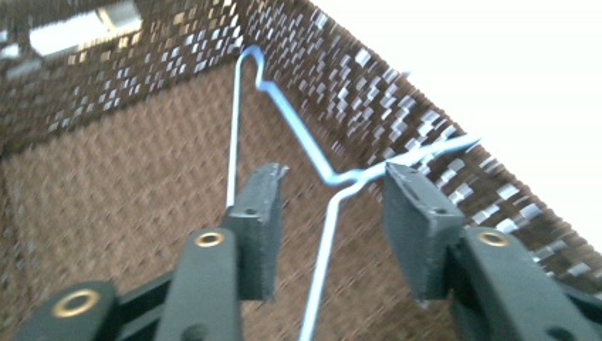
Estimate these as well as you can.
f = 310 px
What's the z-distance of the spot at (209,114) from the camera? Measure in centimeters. 30.0cm
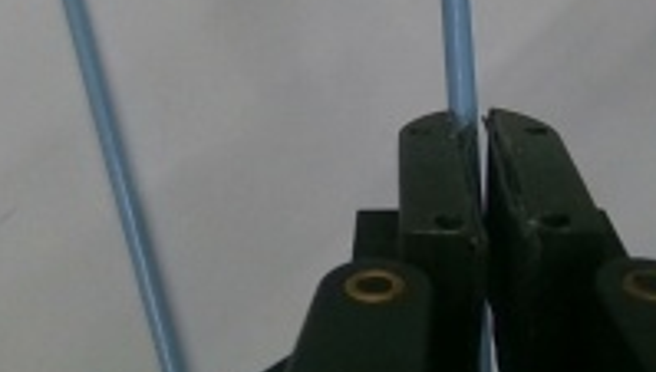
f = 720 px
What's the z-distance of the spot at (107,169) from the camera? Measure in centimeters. 17.0cm
